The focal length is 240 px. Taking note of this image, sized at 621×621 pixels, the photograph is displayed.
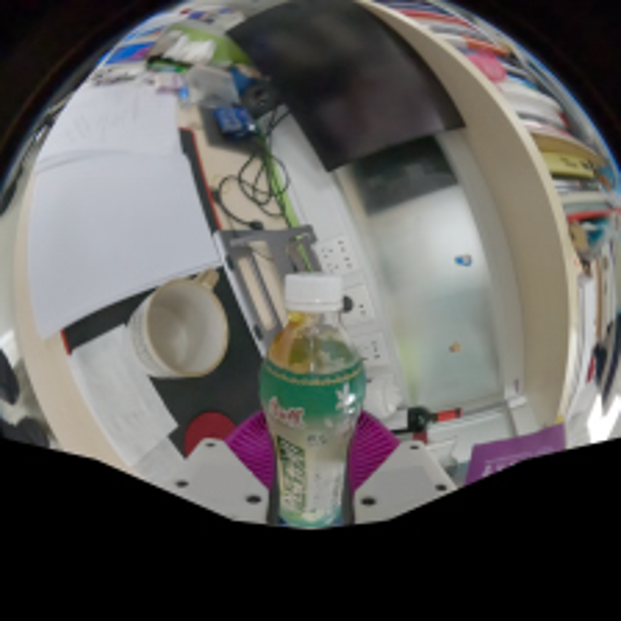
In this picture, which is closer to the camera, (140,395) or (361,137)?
(140,395)

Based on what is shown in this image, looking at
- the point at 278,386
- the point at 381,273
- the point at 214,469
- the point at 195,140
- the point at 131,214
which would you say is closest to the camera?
the point at 214,469

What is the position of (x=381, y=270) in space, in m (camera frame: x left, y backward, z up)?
(-0.158, -0.528, 0.089)

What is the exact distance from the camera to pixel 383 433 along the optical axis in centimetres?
10.8

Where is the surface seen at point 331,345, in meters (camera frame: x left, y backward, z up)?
(-0.009, -0.107, -0.016)

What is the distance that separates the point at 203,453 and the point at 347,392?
0.231 ft

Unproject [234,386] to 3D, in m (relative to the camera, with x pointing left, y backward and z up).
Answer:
(0.107, -0.314, -0.107)

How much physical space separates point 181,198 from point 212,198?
0.232 ft

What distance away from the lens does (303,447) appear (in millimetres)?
105

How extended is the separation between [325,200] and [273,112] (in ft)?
0.913

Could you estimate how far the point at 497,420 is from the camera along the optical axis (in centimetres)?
42.1

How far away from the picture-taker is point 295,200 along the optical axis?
1.749 feet

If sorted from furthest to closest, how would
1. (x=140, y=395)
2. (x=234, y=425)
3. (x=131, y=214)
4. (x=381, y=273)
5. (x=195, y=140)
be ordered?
(x=381, y=273) > (x=195, y=140) > (x=234, y=425) > (x=131, y=214) > (x=140, y=395)

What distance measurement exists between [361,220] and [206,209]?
33.2 centimetres

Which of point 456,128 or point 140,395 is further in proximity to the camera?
point 456,128

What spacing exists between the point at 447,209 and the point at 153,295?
1.735ft

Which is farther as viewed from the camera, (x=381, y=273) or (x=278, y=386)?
(x=381, y=273)

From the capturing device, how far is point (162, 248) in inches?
10.15

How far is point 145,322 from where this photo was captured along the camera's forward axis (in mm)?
156

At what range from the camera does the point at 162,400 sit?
217 millimetres

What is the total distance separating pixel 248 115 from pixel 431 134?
0.407 meters

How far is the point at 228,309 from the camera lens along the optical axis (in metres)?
0.343

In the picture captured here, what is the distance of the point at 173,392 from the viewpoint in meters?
0.233
